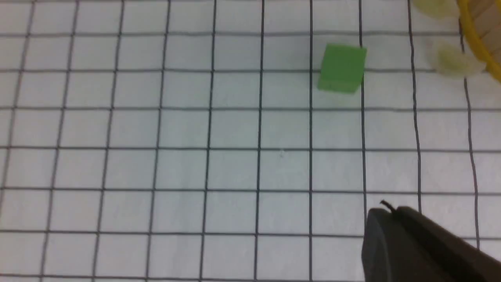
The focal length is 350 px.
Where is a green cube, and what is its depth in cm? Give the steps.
Pixel: (343, 63)
Opposite edges: (338, 91), (345, 46)
Span in pixels = √((345 - 338)² + (91 - 46)²) = 46 px
Actual span ≈ 4.0 cm
Distance = focal length × actual span / span in pixels = 350 × 4.0 / 46 = 30.4 cm
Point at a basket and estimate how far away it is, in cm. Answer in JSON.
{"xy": [479, 30], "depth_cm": 31.9}
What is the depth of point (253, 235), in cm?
32.1
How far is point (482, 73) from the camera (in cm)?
33.8
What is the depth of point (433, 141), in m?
0.328
